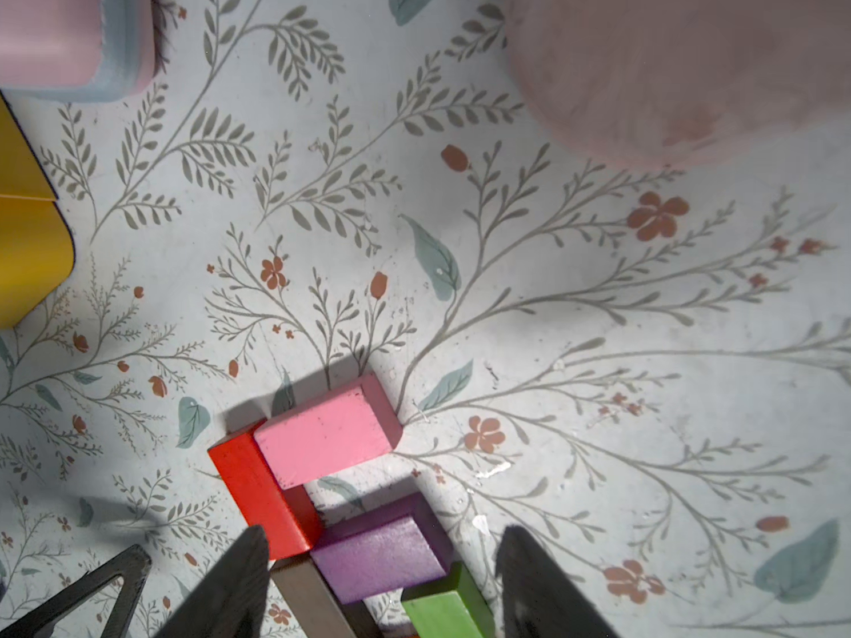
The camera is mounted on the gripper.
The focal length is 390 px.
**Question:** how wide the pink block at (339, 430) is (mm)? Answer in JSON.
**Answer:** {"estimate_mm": 30}

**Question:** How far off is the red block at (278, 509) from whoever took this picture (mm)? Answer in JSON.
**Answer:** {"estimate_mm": 181}

